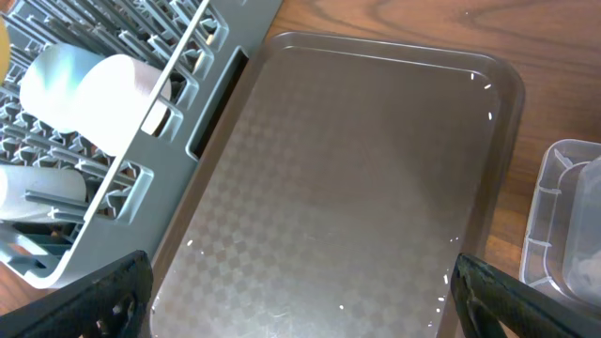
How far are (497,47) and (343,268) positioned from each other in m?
0.273

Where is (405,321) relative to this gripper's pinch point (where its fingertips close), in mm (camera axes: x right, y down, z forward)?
(92, 96, 162)

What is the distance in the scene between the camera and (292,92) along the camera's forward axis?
14.47 inches

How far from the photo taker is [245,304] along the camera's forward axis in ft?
0.997

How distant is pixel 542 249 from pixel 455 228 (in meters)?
0.063

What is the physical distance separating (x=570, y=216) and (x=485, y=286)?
0.770 feet

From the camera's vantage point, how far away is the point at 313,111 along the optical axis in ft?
1.149

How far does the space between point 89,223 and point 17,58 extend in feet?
1.575

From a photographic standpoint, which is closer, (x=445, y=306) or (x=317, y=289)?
(x=445, y=306)

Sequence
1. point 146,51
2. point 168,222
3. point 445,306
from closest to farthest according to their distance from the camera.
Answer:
point 445,306 → point 168,222 → point 146,51

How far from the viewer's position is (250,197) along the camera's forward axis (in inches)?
13.38

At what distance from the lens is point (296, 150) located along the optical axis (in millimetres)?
341

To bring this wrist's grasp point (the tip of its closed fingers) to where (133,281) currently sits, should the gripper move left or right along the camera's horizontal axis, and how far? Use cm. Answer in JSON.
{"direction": "left", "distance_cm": 4.7}

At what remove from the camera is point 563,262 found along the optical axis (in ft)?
0.766

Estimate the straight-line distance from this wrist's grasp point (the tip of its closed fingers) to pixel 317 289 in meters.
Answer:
0.210

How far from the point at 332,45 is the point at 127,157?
26.1cm

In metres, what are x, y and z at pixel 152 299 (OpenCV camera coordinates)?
(-0.161, 0.146, 0.334)

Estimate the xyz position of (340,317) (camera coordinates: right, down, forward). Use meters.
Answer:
(0.039, 0.136, 0.274)

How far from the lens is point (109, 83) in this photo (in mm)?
322

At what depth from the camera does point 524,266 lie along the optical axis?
9.51 inches

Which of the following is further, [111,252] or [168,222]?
[168,222]

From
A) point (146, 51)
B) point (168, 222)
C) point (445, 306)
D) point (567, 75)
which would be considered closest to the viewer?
point (445, 306)

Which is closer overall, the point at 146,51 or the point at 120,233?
the point at 120,233

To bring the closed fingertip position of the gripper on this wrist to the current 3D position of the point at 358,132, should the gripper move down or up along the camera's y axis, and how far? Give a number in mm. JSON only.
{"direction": "up", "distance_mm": 72}

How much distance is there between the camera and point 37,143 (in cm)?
43.8

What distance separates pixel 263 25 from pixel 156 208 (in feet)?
0.886

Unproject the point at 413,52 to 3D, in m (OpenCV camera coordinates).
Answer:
(0.126, -0.126, 0.331)
